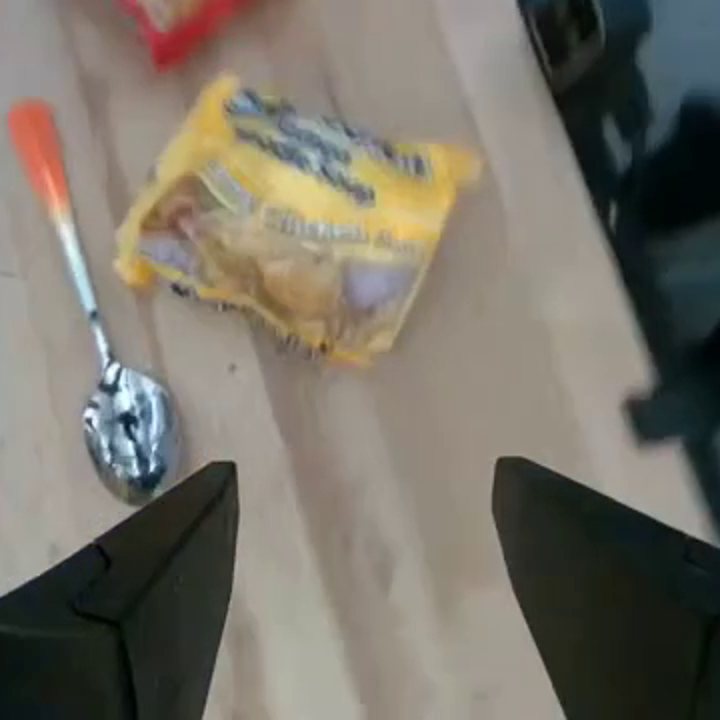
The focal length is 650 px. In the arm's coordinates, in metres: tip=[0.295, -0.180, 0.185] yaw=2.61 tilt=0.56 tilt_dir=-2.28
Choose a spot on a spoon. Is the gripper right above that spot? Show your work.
Spoon: at (129, 417)
Spot straight below the gripper: (279, 490)
Offset right in the picture ≈ -0.066 m
Offset up in the picture ≈ 0.031 m
Picture right, in the arm's axes = (cos(yaw), sin(yaw)) = (cos(2.61), sin(2.61)) = (-0.862, 0.507)
Picture up, in the arm's axes = (-sin(yaw), cos(yaw)) = (-0.507, -0.862)
Move = offset right × picture right + offset up × picture up = -0.066 × (-0.862, 0.507) + 0.031 × (-0.507, -0.862) = (0.041, -0.060) m
New position = tip + move = (0.295, -0.180) + (0.041, -0.060) = (0.336, -0.240) m
Length of the move = √(0.041² + (-0.060)²) = 0.073 m
Lined up (within 0.02 m)? 0.073 ≥ 0.02, so no
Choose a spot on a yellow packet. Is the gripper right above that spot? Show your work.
Yellow packet: at (285, 223)
Spot straight below the gripper: (279, 490)
Offset right in the picture ≈ -0.002 m
Offset up in the picture ≈ 0.109 m
Picture right, in the arm's axes = (cos(yaw), sin(yaw)) = (cos(2.61), sin(2.61)) = (-0.862, 0.507)
Picture up, in the arm's axes = (-sin(yaw), cos(yaw)) = (-0.507, -0.862)
Move = offset right × picture right + offset up × picture up = -0.002 × (-0.862, 0.507) + 0.109 × (-0.507, -0.862) = (-0.054, -0.095) m
New position = tip + move = (0.295, -0.180) + (-0.054, -0.095) = (0.241, -0.275) m
Length of the move = √((-0.054)² + (-0.095)²) = 0.109 m
Lined up (within 0.02 m)? 0.109 ≥ 0.02, so no
